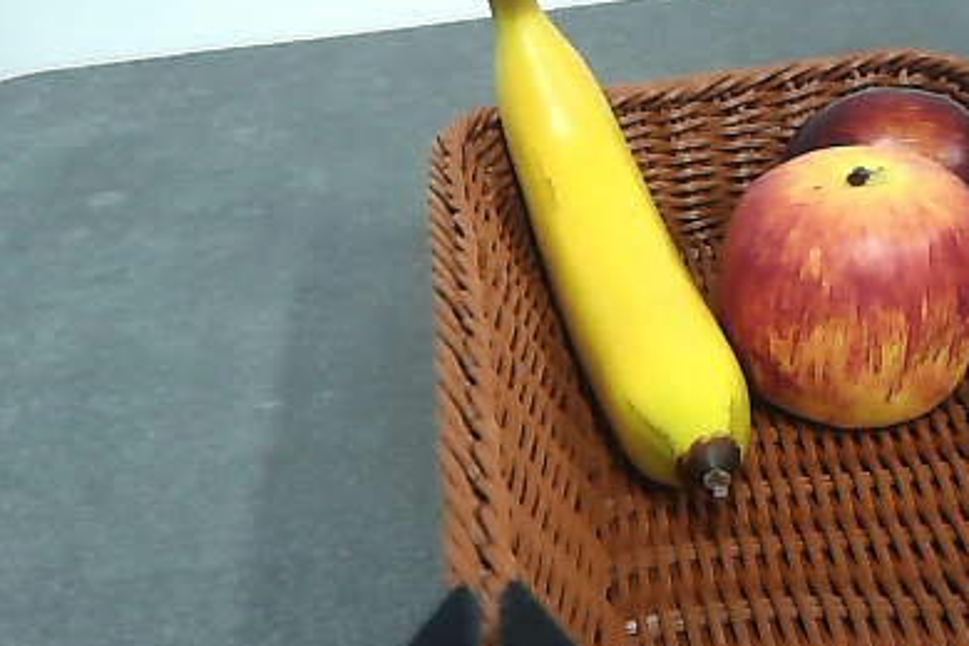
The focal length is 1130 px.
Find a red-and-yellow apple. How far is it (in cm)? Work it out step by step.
Position in the image: (855, 272)
Opposite edges: (853, 147), (853, 426)
Span in the image = 426 - 147 = 279 px
Physical span ≈ 7.5 cm
Depth = focal length × physical span / span in the image = 1130 × 7.5 / 279 = 30.4 cm
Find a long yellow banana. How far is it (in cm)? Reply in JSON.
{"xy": [662, 368], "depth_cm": 27.5}
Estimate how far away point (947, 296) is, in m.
0.28
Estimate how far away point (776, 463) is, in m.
0.30
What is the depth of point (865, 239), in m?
0.28
